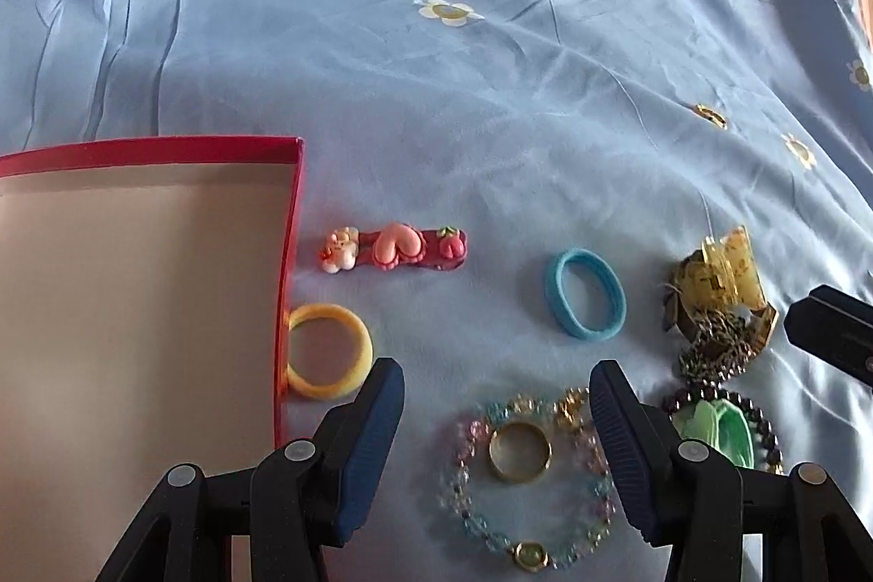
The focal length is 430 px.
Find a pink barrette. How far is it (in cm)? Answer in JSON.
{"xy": [398, 244], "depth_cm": 16.4}
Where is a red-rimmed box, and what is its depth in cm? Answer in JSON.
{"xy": [188, 259], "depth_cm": 14.3}
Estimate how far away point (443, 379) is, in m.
0.149
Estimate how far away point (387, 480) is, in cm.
12.5
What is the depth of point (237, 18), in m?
0.216
